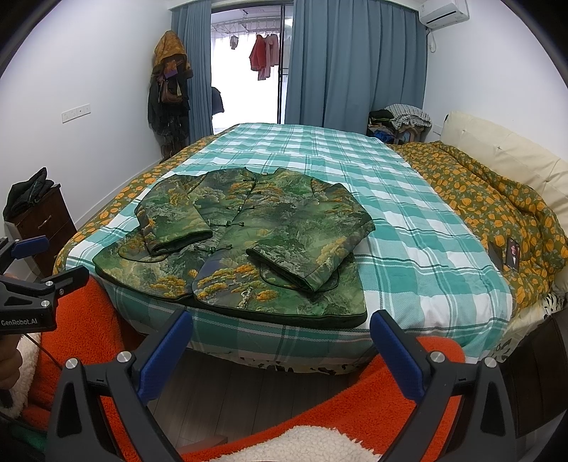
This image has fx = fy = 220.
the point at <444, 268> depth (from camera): 42.8 centimeters
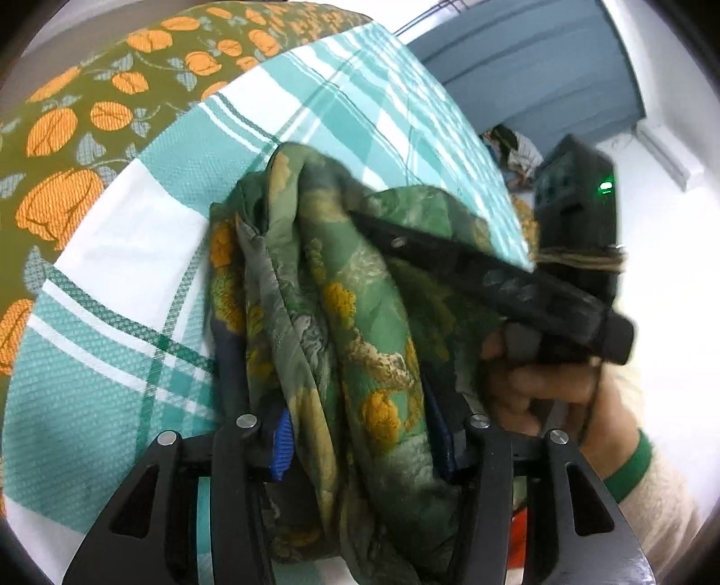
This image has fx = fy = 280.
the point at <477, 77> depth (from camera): 153.6 centimeters
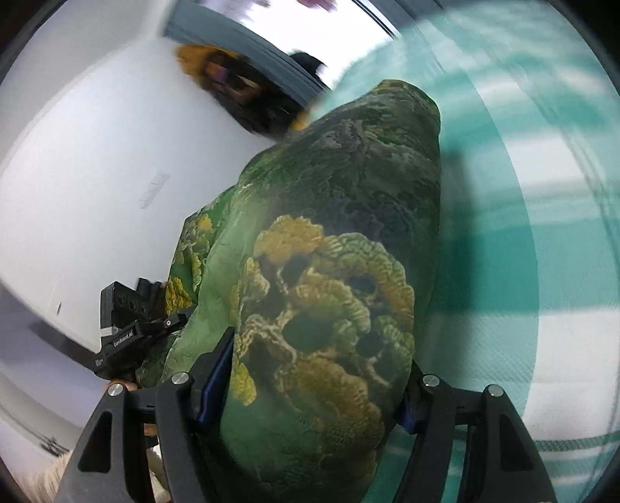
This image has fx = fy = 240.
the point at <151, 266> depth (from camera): 140.7 centimeters
